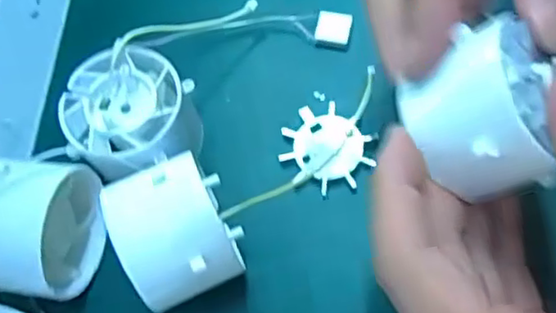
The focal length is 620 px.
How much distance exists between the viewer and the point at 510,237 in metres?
0.208

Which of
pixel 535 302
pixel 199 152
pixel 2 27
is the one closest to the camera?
pixel 535 302

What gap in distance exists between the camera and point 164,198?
0.226m

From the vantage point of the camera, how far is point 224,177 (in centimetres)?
26.7

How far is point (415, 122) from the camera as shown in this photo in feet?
0.631

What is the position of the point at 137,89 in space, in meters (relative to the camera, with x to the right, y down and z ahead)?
(-0.057, -0.027, 0.257)

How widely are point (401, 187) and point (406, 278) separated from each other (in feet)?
0.095

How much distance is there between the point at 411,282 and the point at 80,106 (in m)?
0.156

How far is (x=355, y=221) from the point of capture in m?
0.254

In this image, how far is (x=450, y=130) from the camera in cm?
18.6

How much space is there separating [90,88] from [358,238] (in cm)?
12.5

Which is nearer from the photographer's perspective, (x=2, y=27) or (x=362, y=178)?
(x=362, y=178)

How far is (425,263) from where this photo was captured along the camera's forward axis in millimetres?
163

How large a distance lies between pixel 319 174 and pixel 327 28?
0.237 feet

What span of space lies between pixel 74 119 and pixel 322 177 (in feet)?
0.339

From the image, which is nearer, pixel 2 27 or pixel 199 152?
pixel 199 152

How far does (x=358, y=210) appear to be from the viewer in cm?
25.5

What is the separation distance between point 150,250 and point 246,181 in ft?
0.200

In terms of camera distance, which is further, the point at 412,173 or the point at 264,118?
the point at 264,118

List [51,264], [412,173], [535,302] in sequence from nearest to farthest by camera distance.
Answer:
1. [412,173]
2. [535,302]
3. [51,264]

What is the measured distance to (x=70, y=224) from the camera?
0.255m

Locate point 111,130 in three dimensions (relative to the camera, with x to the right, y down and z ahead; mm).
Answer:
(-65, -10, 245)

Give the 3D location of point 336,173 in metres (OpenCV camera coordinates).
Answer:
(0.024, 0.007, 0.258)
